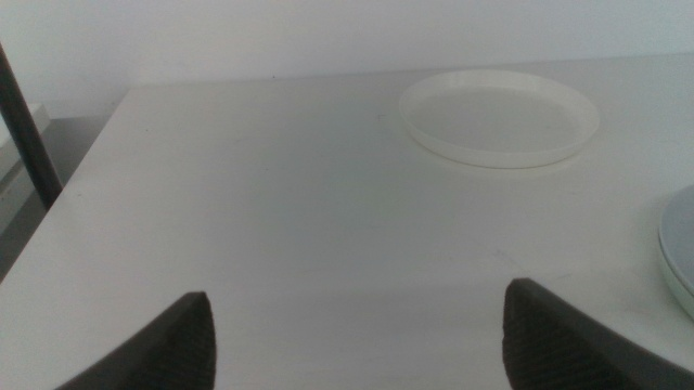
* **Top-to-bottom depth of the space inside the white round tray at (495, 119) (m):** 0.013
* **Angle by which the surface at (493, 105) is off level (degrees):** 1
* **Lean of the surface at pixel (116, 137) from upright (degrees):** 90
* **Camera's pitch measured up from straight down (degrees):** 55
